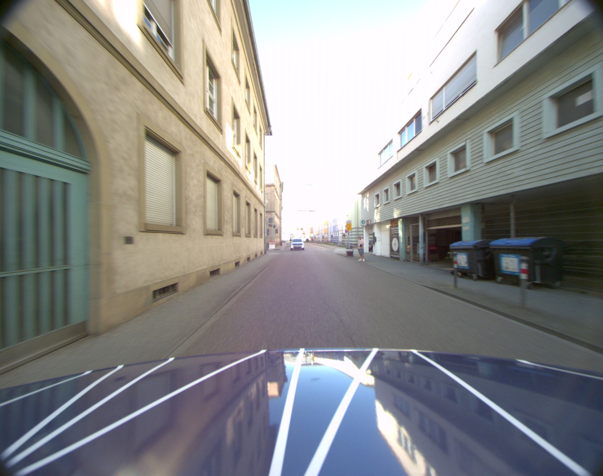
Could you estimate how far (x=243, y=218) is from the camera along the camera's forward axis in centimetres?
1258

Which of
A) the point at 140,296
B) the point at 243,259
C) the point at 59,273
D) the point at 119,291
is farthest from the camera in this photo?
the point at 243,259

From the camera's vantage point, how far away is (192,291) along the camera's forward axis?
6.50 metres

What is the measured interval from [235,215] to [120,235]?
7555 millimetres

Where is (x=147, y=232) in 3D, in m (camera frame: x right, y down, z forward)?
(-3.28, -0.10, 4.66)

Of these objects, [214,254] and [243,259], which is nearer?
[214,254]

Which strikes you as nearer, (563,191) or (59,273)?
(59,273)

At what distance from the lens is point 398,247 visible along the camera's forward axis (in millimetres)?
15542

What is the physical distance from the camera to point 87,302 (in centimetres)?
349

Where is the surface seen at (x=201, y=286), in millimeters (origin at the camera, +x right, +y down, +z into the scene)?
(-3235, 1584, 7007)

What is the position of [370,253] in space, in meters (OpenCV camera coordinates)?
(7.11, 1.61, 22.10)

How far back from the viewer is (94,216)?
11.5 ft

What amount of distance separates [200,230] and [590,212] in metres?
19.5

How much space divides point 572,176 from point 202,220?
33.4ft

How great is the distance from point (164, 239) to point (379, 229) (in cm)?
1772

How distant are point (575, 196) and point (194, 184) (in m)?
12.1

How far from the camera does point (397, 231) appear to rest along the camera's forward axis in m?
15.7

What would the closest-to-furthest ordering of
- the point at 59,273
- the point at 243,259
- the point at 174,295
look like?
the point at 59,273
the point at 174,295
the point at 243,259

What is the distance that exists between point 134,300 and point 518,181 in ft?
35.0

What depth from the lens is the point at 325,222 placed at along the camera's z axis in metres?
70.9

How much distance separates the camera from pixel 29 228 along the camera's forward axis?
3.43 meters

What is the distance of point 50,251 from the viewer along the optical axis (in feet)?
10.2

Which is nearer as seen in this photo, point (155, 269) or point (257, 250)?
point (155, 269)
